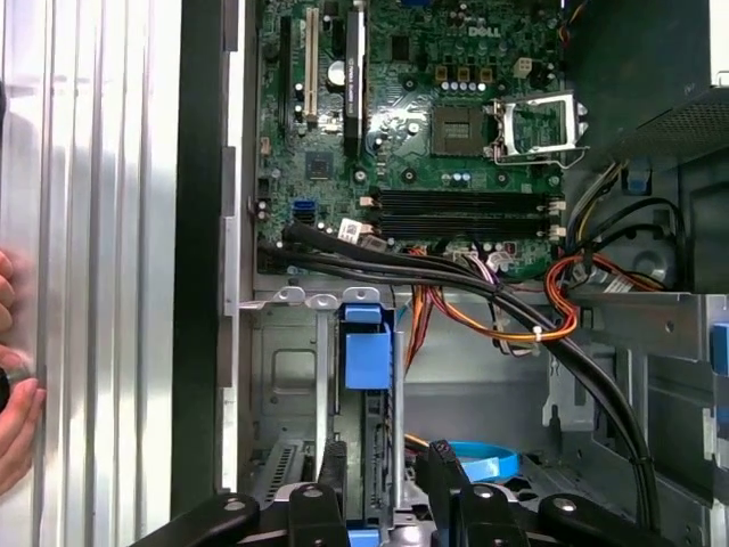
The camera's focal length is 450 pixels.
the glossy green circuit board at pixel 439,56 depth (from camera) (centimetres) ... 36.3
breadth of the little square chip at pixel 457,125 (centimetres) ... 4.1
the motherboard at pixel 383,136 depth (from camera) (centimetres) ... 35.7
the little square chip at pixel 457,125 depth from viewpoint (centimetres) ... 36.0
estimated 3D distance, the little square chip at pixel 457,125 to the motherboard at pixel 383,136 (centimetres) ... 6.0
